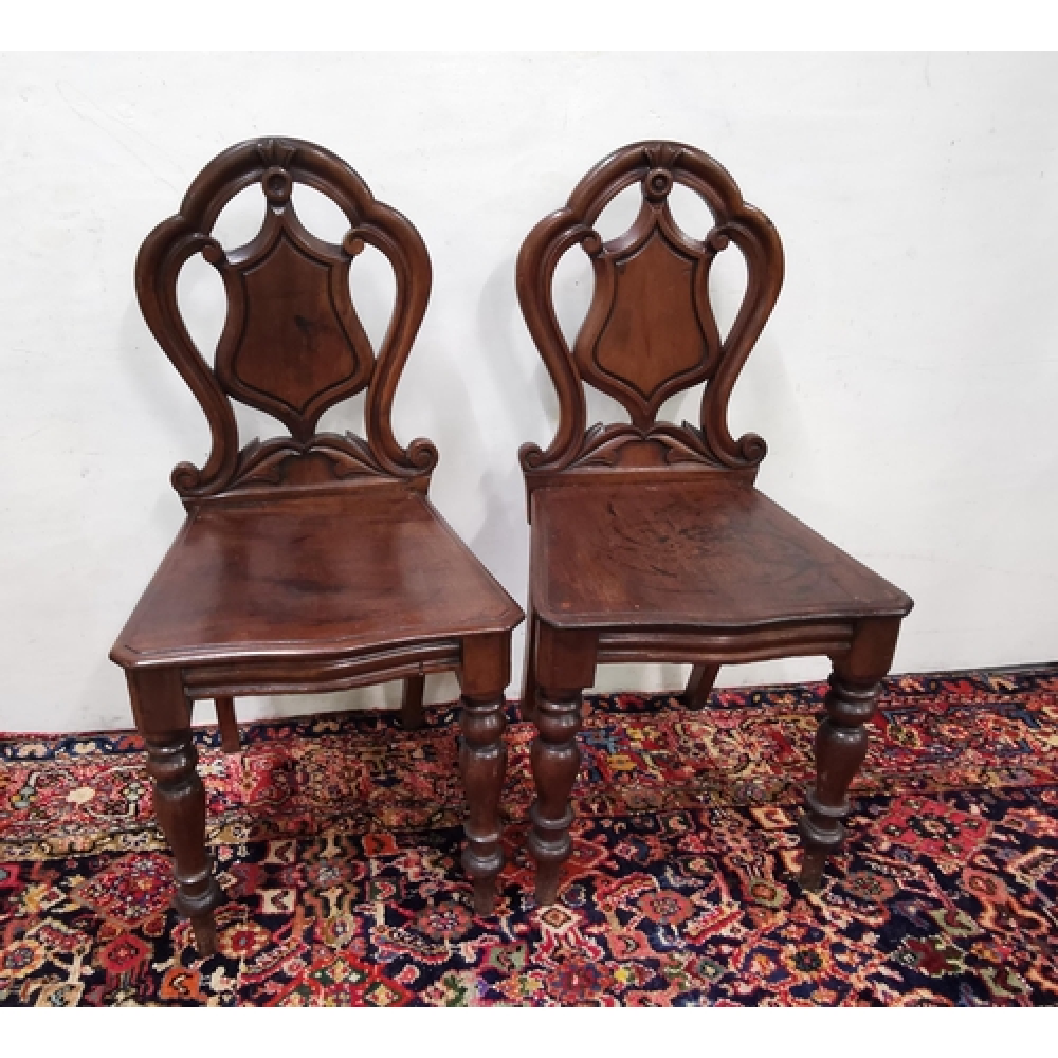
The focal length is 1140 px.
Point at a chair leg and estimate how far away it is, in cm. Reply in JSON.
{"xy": [178, 796], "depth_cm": 119.0}
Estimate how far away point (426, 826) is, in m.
1.484
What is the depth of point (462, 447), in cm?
159.6
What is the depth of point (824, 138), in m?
1.491
